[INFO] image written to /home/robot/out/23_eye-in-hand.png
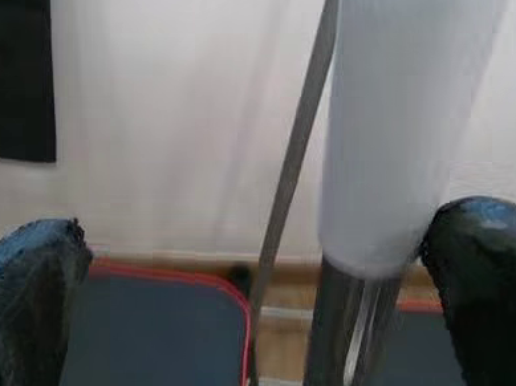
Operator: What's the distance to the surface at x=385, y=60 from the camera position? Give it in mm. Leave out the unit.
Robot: 76
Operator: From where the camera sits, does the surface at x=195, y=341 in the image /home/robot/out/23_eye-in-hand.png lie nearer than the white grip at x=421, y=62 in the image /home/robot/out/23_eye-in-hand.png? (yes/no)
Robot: No.
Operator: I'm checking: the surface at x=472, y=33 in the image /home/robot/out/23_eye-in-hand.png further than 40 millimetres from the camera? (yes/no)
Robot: Yes.
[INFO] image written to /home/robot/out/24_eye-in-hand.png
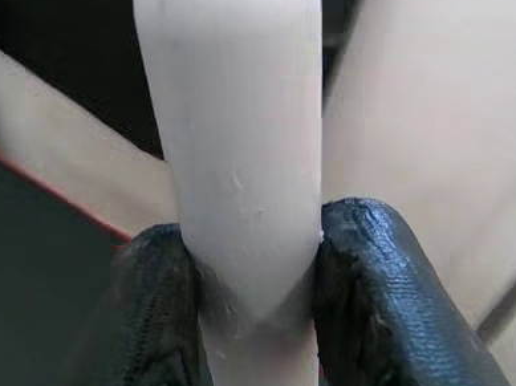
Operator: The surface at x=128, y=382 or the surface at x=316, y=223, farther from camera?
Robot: surface at x=316, y=223
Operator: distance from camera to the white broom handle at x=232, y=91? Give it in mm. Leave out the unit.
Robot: 66
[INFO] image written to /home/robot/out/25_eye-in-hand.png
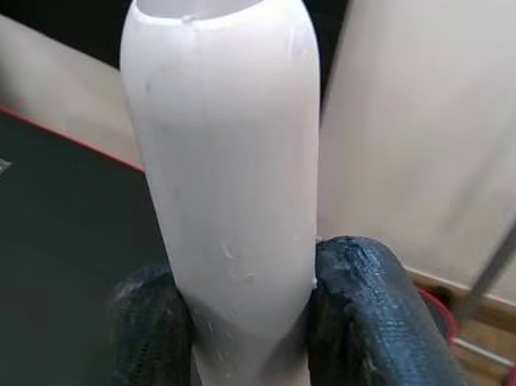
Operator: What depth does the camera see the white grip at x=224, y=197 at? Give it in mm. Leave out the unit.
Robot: 70
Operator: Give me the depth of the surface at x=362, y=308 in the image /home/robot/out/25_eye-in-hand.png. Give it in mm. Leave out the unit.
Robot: 75
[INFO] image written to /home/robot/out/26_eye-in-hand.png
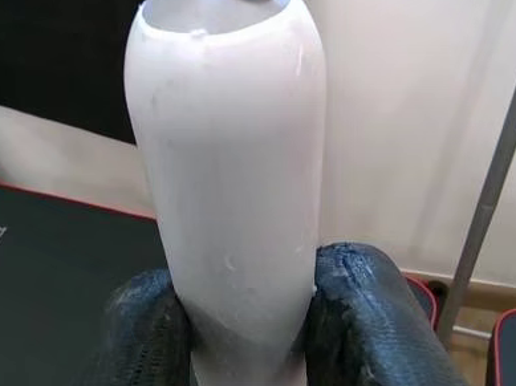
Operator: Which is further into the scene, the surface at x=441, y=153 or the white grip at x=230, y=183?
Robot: surface at x=441, y=153
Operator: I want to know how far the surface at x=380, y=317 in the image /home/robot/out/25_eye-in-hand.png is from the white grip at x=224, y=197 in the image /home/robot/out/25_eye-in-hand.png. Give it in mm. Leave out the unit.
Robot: 26
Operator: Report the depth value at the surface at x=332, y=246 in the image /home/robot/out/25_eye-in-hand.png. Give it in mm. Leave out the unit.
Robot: 90
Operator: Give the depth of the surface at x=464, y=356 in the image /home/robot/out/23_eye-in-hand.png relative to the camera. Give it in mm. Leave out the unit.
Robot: 93
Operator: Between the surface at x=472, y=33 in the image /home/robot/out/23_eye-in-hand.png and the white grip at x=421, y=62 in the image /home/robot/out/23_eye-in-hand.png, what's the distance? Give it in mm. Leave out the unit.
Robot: 7
